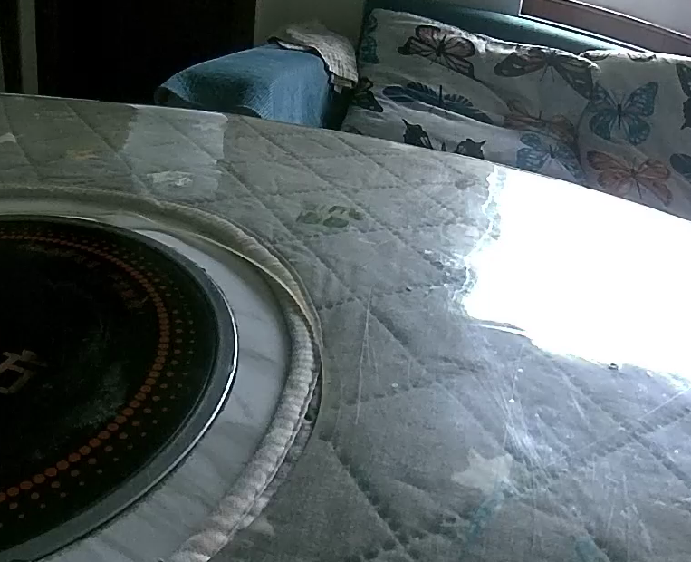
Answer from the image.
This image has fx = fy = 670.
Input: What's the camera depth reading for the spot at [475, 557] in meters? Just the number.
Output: 0.16
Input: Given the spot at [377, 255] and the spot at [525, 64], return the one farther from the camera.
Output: spot at [525, 64]
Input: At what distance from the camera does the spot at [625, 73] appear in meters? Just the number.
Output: 1.54
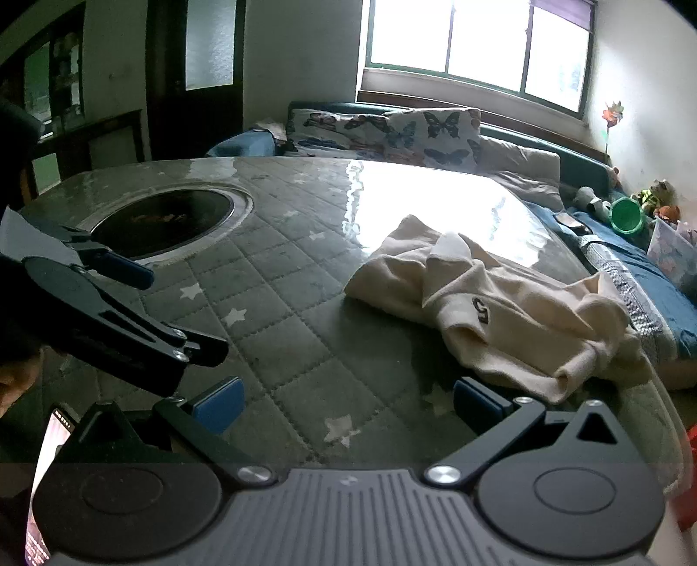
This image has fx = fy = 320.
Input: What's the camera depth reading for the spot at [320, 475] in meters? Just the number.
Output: 0.06
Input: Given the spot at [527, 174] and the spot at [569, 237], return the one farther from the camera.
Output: spot at [527, 174]
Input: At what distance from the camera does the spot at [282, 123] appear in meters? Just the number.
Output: 1.82
